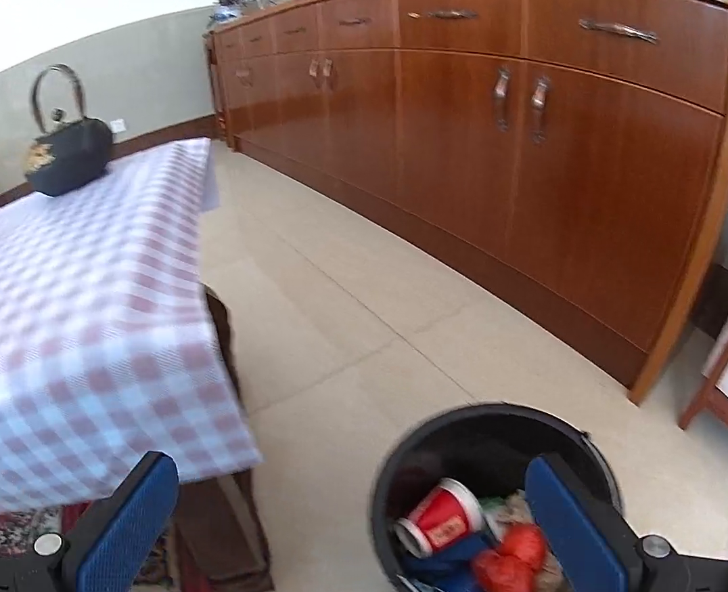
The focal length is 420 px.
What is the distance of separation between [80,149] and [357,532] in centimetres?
65.0

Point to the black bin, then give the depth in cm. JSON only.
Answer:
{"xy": [489, 518], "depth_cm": 42.3}

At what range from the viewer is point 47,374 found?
179mm

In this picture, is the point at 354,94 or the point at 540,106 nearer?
the point at 540,106

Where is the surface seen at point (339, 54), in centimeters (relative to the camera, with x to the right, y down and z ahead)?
(-6.8, -72.7, 109.6)

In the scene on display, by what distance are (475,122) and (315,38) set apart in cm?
69.5

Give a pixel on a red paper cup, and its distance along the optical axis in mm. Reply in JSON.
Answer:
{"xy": [438, 521], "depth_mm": 393}

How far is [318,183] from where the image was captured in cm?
153.0

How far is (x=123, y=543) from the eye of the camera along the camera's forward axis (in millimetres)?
66

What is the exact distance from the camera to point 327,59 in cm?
115.6

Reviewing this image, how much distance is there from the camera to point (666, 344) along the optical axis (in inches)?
23.19

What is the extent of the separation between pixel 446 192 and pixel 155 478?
968mm

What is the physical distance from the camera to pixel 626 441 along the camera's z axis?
0.605 meters

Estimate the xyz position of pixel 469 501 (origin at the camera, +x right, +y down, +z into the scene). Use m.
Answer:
(0.118, 0.222, 0.405)

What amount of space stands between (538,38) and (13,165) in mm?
2845

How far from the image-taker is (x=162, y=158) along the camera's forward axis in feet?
1.640

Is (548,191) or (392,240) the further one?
(392,240)

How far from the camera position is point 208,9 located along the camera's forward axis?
2.097 m

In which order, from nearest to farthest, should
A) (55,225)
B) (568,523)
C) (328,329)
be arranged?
(568,523), (55,225), (328,329)
